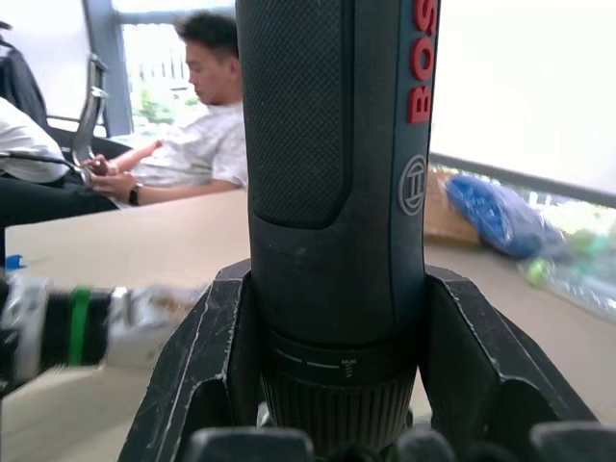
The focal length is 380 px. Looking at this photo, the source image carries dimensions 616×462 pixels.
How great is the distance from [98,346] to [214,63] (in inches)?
39.58

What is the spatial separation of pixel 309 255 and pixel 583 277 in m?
0.550

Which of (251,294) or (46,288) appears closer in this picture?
(251,294)

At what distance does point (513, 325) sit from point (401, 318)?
0.064 ft

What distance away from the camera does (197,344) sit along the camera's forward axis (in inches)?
2.43

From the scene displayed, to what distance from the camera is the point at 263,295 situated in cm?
7.7

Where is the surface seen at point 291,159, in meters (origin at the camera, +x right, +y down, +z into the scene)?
(-0.003, -0.011, 0.065)

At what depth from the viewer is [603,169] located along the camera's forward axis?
766 millimetres

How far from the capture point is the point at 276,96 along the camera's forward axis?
0.063 meters

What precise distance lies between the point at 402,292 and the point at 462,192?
582 mm

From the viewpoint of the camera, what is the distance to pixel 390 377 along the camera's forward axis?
7.8 cm

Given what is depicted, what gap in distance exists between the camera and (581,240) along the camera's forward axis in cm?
56.9

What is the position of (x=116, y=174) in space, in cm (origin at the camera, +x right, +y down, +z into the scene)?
(-56.1, -15.1, 111.2)

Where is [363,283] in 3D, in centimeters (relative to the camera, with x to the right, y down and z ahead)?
(1.0, 1.0, 6.8)

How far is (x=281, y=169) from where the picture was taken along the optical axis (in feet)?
0.217

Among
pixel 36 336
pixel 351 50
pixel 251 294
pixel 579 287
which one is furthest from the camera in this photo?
pixel 579 287

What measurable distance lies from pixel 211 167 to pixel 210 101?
8.55 inches

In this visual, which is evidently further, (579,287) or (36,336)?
(579,287)

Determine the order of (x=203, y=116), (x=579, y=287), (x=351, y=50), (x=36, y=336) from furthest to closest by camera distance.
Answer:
(x=203, y=116), (x=579, y=287), (x=36, y=336), (x=351, y=50)

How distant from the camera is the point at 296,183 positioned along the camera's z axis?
0.215 ft

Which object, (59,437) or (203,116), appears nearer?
(59,437)

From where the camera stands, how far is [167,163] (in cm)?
114.4

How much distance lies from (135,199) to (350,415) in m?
1.072
